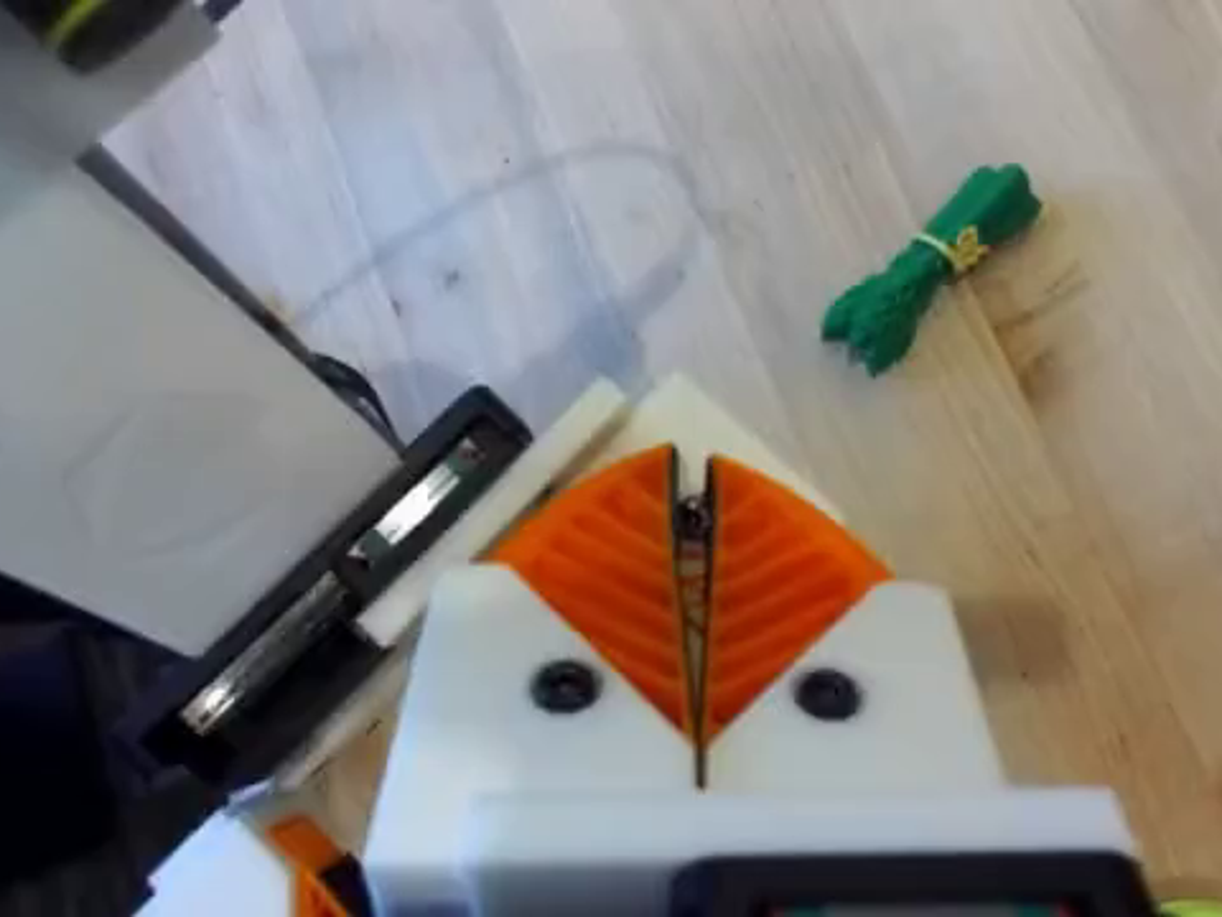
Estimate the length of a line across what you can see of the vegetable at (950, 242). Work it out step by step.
Real size ≈ 10.0 cm
Opposite edges: (845, 353), (1022, 167)
Size in pixels = sqrt((1022 - 845)^2 + (353 - 167)^2) = 257 px
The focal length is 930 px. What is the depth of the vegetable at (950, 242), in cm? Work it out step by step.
Distance = focal length * real size / size in pixels = 930 * 10.0 / 257 = 36.2 cm
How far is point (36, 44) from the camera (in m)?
0.13
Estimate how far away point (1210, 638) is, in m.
0.35
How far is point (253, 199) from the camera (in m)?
0.41
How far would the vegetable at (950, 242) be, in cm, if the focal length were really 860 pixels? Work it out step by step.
Distance = focal length * real size / size in pixels = 860 * 10.0 / 257 = 33.5 cm
